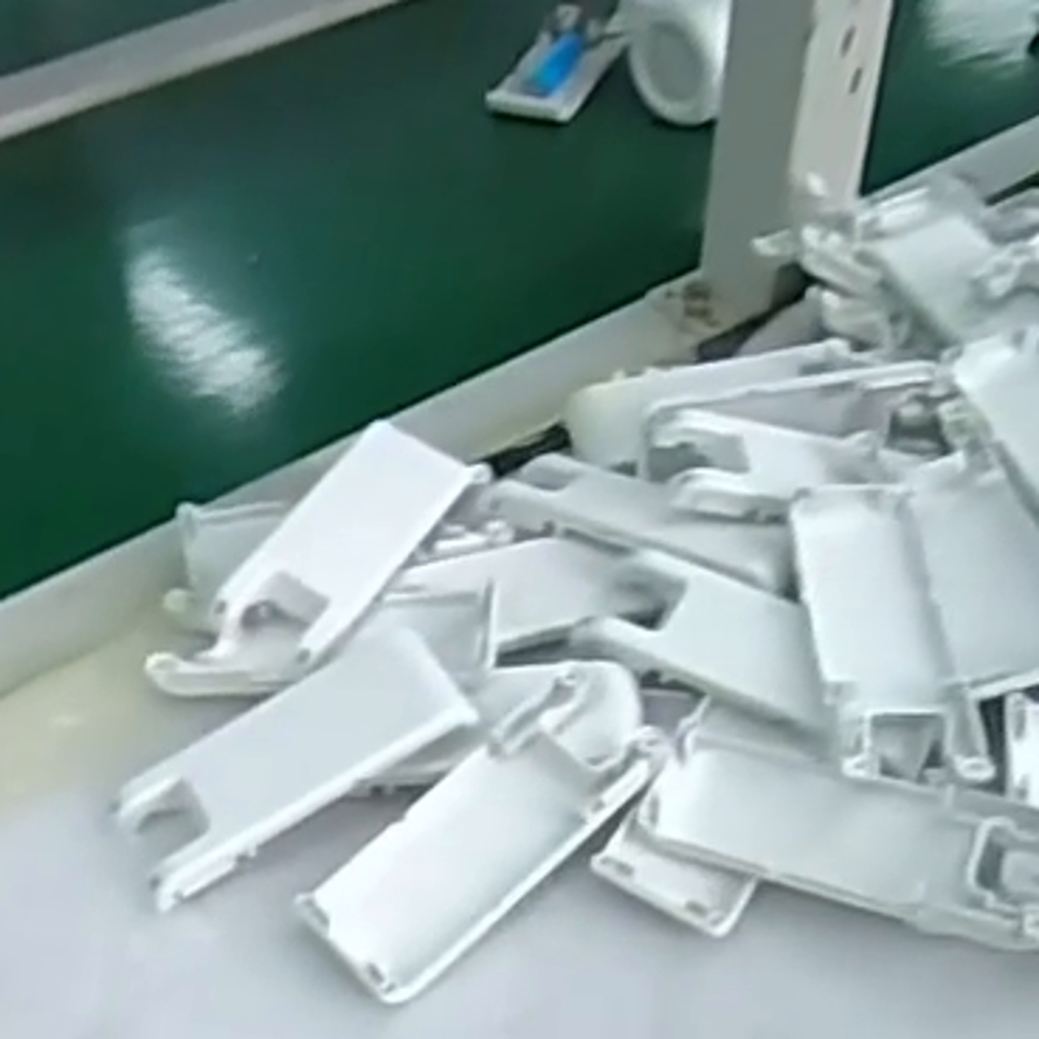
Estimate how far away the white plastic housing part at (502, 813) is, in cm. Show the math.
Edge pixels: (333, 953), (638, 686)
Actual size: about 11.2 cm
Apparent size = sqrt((638 - 333)^2 + (953 - 686)^2) = 405 px
Focal length: about 1640 px
Depth = focal length * actual size / apparent size = 1640 * 11.2 / 405 = 45.4 cm
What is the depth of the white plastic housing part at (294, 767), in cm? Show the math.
Edge pixels: (153, 892), (467, 697)
Actual size: about 10.6 cm
Apparent size = sqrt((467 - 153)^2 + (892 - 697)^2) = 370 px
Depth = focal length * actual size / apparent size = 1640 * 10.6 / 370 = 47.0 cm
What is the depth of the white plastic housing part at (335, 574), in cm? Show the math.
Edge pixels: (429, 444), (188, 696)
Actual size: about 10.9 cm
Apparent size = sqrt((429 - 188)^2 + (696 - 444)^2) = 349 px
Depth = focal length * actual size / apparent size = 1640 * 10.9 / 349 = 51.2 cm
